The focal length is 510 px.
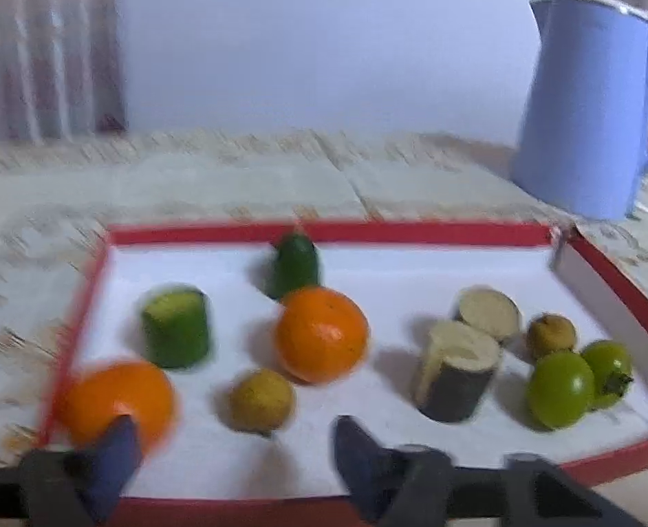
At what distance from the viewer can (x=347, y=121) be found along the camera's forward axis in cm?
113.7

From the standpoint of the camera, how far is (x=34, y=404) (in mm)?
195

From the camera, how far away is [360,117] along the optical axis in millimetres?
1128

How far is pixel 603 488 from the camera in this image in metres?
0.19

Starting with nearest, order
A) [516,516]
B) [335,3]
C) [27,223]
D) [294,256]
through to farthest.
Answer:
[516,516] → [294,256] → [27,223] → [335,3]

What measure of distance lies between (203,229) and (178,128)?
1.02 meters

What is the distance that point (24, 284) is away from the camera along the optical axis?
276 mm

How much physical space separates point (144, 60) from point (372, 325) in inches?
44.26

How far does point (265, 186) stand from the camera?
0.45 metres

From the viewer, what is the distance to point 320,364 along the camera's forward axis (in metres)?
0.21

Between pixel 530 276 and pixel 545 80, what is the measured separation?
0.859ft

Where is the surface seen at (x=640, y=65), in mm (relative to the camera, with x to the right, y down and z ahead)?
(334, -205, 426)

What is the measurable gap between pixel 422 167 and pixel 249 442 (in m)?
0.41

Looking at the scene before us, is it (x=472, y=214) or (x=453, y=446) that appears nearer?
(x=453, y=446)

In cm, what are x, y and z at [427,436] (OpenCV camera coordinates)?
(4.6, 7.2, 20.8)

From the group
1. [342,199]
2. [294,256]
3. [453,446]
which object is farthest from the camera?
[342,199]

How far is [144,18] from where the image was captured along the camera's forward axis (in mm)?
1094

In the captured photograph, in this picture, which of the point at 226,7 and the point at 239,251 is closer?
the point at 239,251

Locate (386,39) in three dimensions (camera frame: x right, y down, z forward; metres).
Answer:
(0.148, -0.481, 1.032)

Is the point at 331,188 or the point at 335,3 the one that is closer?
the point at 331,188

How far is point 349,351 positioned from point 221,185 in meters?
0.27

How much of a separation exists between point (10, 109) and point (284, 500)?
1.07 meters

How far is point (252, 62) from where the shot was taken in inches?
43.73
